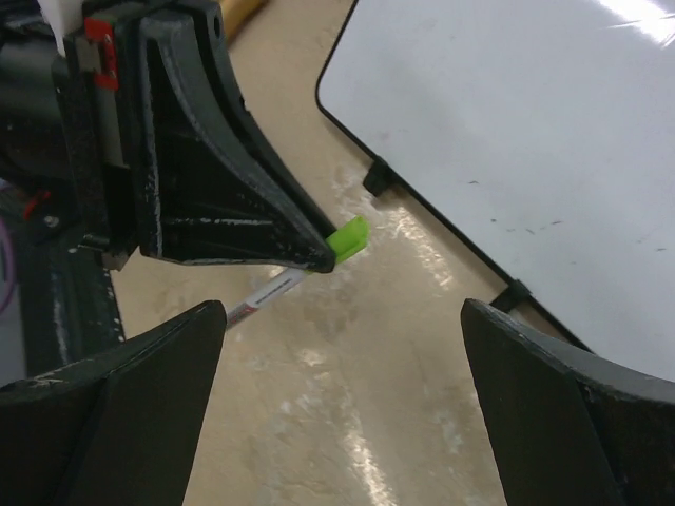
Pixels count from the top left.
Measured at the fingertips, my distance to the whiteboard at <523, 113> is 207 mm.
